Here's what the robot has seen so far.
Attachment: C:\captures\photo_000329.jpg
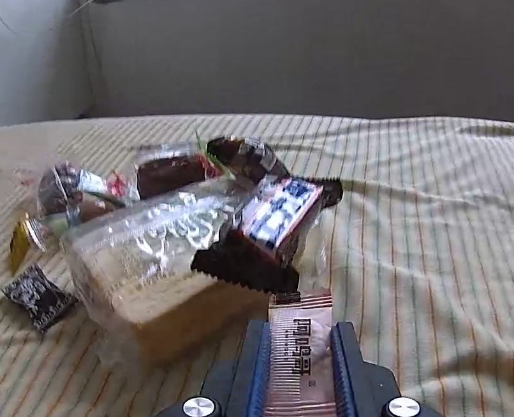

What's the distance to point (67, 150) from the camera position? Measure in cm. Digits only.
36.0

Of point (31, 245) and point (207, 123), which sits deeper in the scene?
point (207, 123)

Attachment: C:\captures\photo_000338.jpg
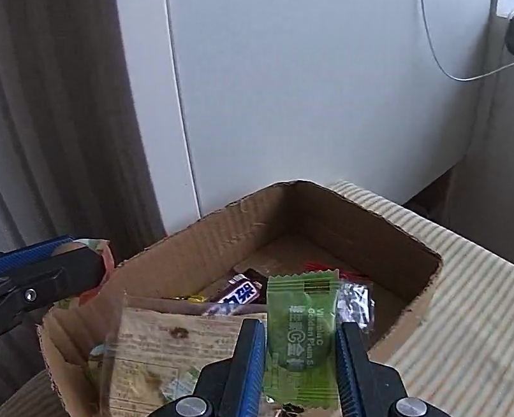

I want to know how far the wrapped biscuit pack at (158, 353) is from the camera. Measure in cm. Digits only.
22.1

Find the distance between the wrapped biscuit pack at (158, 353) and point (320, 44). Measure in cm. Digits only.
31.0

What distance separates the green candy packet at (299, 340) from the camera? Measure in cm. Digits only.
12.1

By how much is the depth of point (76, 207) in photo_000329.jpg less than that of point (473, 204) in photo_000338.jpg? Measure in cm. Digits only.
52.6

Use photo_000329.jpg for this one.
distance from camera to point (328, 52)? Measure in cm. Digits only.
71.3

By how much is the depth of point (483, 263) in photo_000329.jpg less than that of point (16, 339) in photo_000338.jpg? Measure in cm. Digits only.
21.7

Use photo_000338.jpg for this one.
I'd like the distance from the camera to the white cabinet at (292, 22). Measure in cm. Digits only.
32.8

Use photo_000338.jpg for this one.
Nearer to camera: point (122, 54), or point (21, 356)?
point (122, 54)

